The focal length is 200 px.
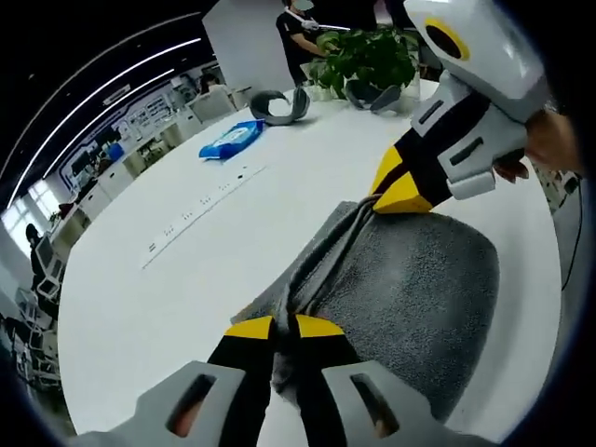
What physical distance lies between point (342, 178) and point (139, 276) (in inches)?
13.55

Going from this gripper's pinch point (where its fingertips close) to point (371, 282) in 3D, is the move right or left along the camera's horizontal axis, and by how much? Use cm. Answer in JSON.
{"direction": "right", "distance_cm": 6.3}

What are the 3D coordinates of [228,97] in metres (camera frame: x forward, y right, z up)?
(1.638, -0.651, 1.325)

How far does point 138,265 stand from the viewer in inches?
9.80

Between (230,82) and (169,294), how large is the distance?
3.88 metres

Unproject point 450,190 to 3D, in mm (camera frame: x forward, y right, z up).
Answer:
(87, 93, 21)

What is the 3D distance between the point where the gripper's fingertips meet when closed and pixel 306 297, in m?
0.01

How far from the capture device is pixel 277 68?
86.95 inches

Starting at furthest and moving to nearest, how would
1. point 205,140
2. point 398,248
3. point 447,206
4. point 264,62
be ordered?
point 264,62 > point 205,140 > point 447,206 > point 398,248

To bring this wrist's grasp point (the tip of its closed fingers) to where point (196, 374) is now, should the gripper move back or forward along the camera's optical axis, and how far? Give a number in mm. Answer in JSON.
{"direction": "back", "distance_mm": 77}

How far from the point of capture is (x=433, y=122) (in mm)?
95

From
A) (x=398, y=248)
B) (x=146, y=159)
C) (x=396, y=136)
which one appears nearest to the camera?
(x=398, y=248)

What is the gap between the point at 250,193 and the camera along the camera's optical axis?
0.976 feet

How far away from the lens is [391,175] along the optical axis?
0.14m

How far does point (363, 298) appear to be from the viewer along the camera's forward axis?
133 mm

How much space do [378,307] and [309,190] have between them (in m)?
0.18

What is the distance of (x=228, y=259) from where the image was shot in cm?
21.6

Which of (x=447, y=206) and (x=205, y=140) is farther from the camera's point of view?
(x=205, y=140)

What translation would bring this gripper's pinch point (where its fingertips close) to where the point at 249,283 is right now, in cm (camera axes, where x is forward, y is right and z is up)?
(6.5, -4.0, -0.7)

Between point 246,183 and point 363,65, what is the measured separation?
1.625 ft

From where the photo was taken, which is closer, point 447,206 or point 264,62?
point 447,206

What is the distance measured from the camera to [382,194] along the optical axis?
0.14 m

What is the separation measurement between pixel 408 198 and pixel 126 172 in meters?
2.59

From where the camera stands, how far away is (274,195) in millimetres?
279

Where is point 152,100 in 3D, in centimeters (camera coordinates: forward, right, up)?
(355.8, -386.6, 349.0)

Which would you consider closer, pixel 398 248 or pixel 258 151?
pixel 398 248

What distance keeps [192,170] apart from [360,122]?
1.415ft
